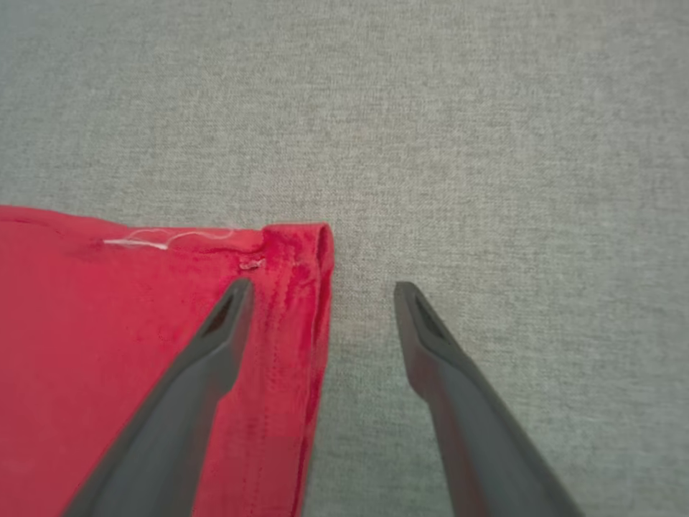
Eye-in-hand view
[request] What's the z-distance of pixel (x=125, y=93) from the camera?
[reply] Around 0.156 m
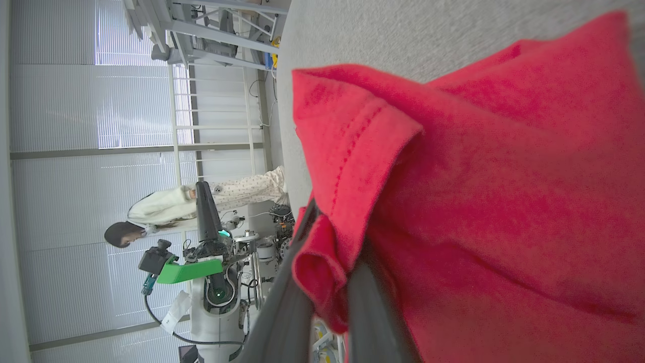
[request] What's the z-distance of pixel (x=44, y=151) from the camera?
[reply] Around 2.556 m
